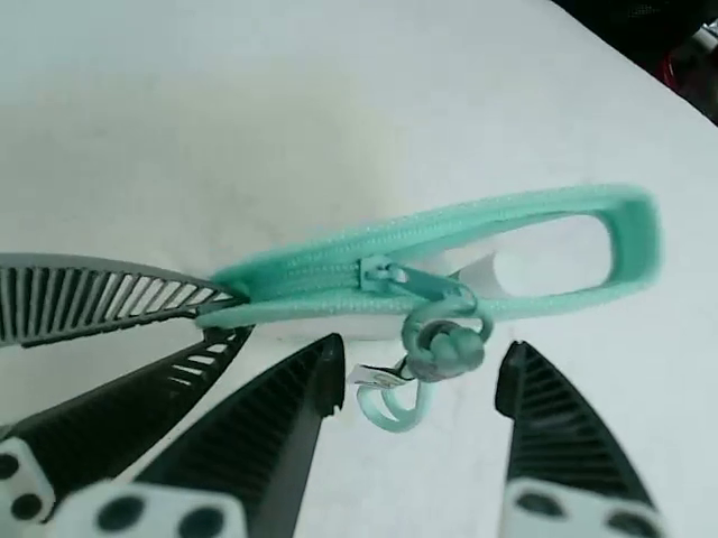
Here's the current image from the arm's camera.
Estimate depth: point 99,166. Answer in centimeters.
32.6cm
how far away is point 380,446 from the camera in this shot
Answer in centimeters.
32.8cm
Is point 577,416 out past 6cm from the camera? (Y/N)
Y
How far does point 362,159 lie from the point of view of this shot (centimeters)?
35.8cm
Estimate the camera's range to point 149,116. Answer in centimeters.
33.6cm
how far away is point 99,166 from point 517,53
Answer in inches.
12.3in
